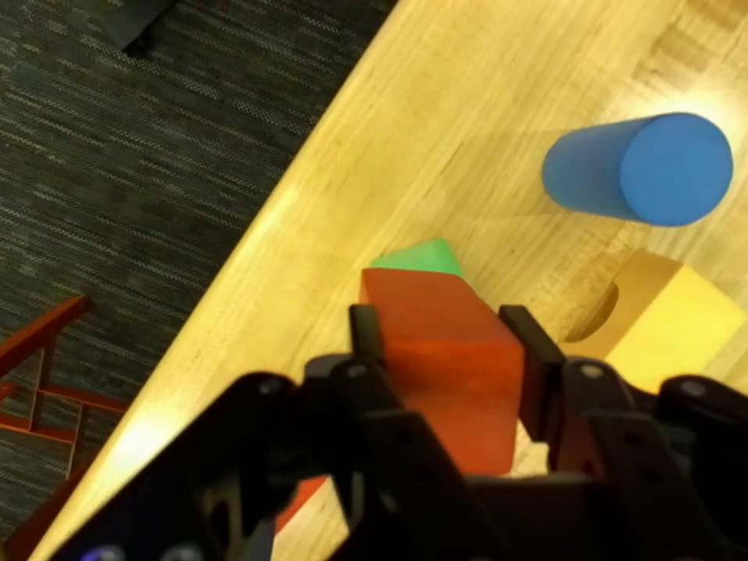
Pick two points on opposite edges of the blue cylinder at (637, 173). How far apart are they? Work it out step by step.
Real span ≈ 3.6 cm
Endpoints: (629, 121), (646, 223)
Span in the image = √((646 - 629)² + (223 - 121)²) = 103 px
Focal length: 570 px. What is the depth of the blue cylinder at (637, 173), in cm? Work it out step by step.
Depth = focal length · real span / span in the image = 570 · 3.6 / 103 = 19.9 cm
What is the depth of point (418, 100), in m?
0.259
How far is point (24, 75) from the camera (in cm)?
113.8
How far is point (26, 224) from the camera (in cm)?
120.2
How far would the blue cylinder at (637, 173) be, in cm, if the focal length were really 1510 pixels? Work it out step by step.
Depth = focal length · real span / span in the image = 1510 · 3.6 / 103 = 52.8 cm
